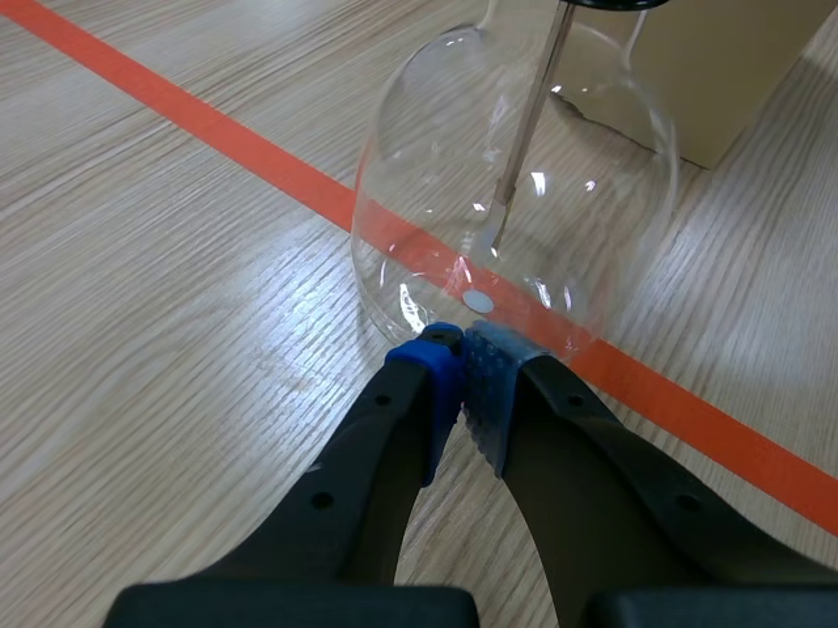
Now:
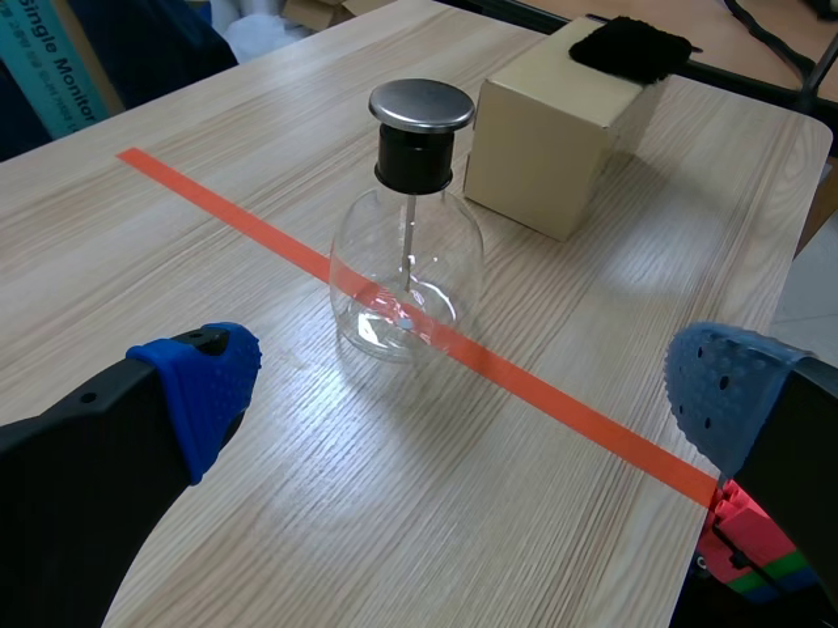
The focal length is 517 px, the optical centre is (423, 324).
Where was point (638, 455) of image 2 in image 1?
out of view
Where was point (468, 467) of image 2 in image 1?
hidden
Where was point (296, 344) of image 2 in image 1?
[287, 339]
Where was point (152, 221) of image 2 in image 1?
[36, 110]
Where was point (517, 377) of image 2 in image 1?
[685, 408]
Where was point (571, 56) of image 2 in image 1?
out of view
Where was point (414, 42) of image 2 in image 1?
out of view
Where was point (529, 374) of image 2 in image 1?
[704, 403]
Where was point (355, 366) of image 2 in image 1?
hidden
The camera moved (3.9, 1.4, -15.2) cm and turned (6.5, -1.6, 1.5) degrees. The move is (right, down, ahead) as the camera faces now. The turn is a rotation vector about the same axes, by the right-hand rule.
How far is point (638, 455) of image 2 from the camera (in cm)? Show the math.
Match in image 1: out of view, so can't triangulate
Estimated depth ≈ 29.7 cm
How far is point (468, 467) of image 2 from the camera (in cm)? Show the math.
Match in image 1: hidden, so can't triangulate
Estimated depth ≈ 28.7 cm
